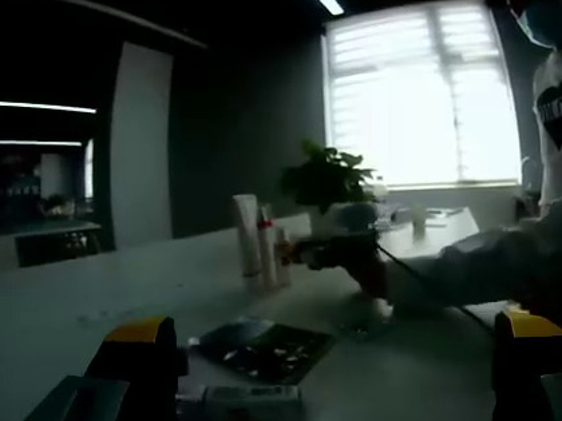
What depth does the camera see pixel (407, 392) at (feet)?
Maybe 0.7 ft.
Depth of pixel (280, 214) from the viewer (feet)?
About 9.3 ft.
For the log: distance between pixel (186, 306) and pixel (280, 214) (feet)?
Around 7.7 ft, point to point.
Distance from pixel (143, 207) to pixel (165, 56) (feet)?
approx 5.7 ft
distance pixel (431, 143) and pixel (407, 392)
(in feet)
Looks like 7.5 ft.
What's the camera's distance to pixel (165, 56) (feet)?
It's about 9.1 ft away.
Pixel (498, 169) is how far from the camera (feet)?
Close to 5.8 ft.
